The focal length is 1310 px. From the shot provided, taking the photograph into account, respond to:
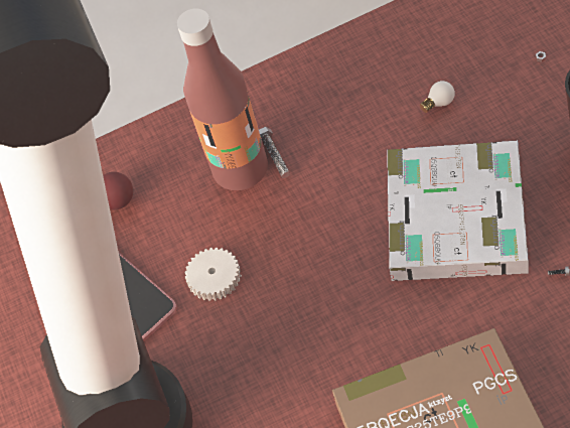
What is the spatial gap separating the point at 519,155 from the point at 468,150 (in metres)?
0.06

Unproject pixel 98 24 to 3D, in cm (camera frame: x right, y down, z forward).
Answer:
(-39.4, -40.0, 276.5)

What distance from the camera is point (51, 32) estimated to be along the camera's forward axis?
2.479 feet

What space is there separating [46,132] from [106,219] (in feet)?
0.48

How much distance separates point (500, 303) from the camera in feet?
4.08

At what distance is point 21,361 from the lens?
1.29m

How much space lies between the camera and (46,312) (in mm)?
1013

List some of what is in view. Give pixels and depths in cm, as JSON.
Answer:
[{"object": "box", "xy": [455, 211], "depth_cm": 127.7}, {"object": "bulb", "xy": [438, 96], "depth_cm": 136.4}]

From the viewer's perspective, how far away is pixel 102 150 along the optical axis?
55.98 inches

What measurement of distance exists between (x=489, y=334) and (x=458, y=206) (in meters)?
0.15

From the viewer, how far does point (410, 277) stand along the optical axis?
1.27 m

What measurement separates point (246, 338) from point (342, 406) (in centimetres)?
14.0

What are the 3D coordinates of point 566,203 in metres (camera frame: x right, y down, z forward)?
(0.278, -0.010, 1.293)

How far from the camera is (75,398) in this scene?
1105mm

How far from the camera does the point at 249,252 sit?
1320 millimetres
